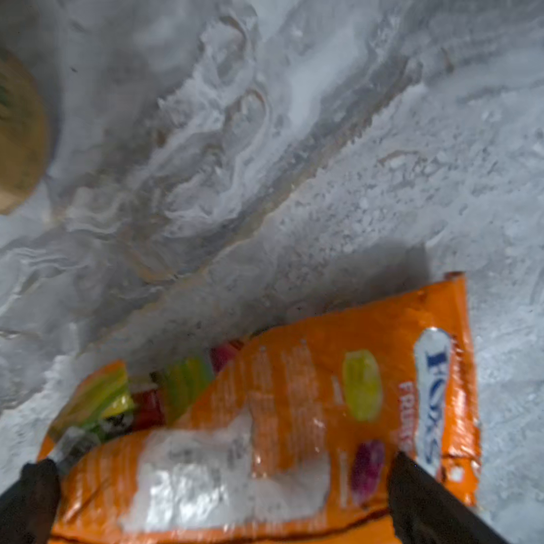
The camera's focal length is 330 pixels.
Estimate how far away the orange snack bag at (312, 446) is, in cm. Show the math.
Real size ≈ 12.2 cm
Edges: (55, 523), (476, 398)
Size in the image = √((476 - 55)² + (523 - 398)²) = 439 px
Distance from the camera = focal length × real size / size in the image = 330 × 12.2 / 439 = 9.2 cm
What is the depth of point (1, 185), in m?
0.117
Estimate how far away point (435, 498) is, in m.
0.076
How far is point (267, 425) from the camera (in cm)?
9.1
